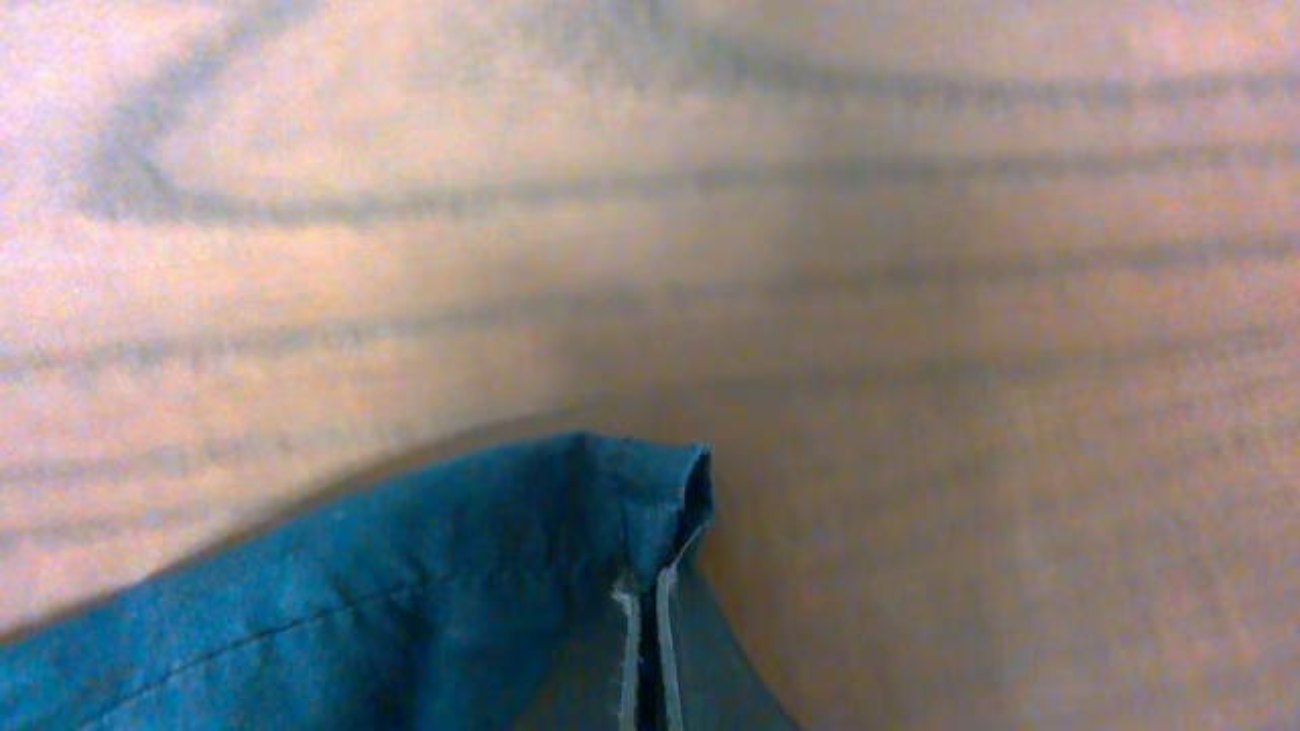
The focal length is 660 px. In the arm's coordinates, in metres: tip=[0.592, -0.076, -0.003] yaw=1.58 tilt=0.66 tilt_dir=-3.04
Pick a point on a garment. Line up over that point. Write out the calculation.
Garment: at (480, 597)
Going straight down, the gripper lands at: (646, 598)
Gap right in the image: about -0.026 m
Gap up in the image: about 0.000 m
Image right, in the arm's axes = (cos(yaw), sin(yaw)) = (cos(1.58), sin(1.58)) = (-0.009, 1.000)
Image up, in the arm's axes = (-sin(yaw), cos(yaw)) = (-1.000, -0.009)
Move = gap right * image right + gap up * image up = -0.026 * (-0.009, 1.000) + 0.000 * (-1.000, -0.009) = (0.000, -0.026) m
Target = tip + move = (0.592, -0.076) + (0.000, -0.026) = (0.592, -0.102) m
Distance to move = sqrt(0.000^2 + (-0.026)^2) = 0.026 m
Lined up before the move (within 0.02 m)? 0.026 >= 0.02, so no
